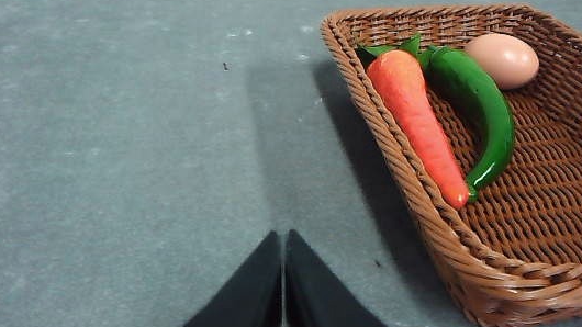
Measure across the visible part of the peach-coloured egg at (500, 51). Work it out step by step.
True span ≈ 5.2 cm
Edge pixels: (484, 34), (528, 82)
Span in the image = √((528 − 484)² + (82 − 34)²) = 65 px
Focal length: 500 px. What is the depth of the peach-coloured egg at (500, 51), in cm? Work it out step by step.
Depth = focal length × true span ÷ span in the image = 500 × 5.2 ÷ 65 = 40.0 cm
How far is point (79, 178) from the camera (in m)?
0.338
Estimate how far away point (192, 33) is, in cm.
55.2
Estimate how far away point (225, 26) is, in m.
0.569
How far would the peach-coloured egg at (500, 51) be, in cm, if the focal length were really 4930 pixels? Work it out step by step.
Depth = focal length × true span ÷ span in the image = 4930 × 5.2 ÷ 65 = 394.4 cm
